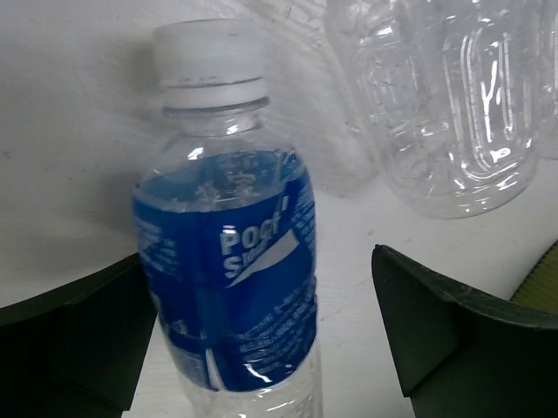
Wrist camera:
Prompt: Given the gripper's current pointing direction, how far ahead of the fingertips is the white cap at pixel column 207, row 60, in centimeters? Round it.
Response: 4 cm.

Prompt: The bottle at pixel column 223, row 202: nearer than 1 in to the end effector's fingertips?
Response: Nope.

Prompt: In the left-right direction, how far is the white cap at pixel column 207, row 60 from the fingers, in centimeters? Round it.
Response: Left: 2 cm.

